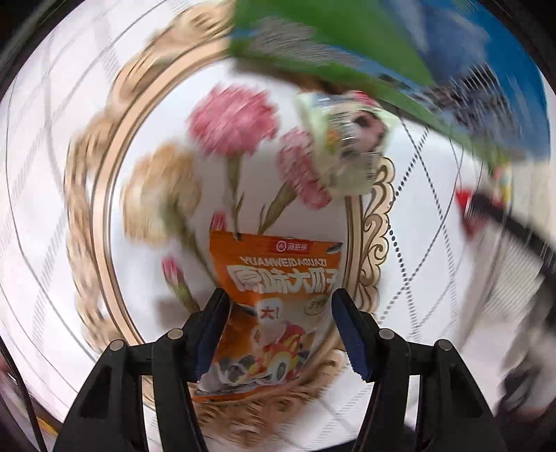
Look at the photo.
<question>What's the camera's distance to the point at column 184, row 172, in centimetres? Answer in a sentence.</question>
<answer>The point at column 184, row 172 has a depth from the camera of 9.5 cm.</answer>
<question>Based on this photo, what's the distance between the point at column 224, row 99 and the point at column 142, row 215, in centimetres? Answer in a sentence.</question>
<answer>In the real scene, the point at column 224, row 99 and the point at column 142, row 215 are separated by 7.3 cm, point to point.</answer>
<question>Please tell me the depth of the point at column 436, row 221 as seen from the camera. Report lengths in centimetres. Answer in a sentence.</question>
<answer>In camera coordinates, the point at column 436, row 221 has a depth of 14.2 cm.</answer>
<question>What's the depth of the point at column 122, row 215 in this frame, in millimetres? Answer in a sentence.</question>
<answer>Relative to the camera, the point at column 122, row 215 sits at a depth of 89 mm.</answer>
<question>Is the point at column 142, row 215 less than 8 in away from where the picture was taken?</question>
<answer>yes</answer>
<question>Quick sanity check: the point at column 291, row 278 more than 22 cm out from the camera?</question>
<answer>no</answer>
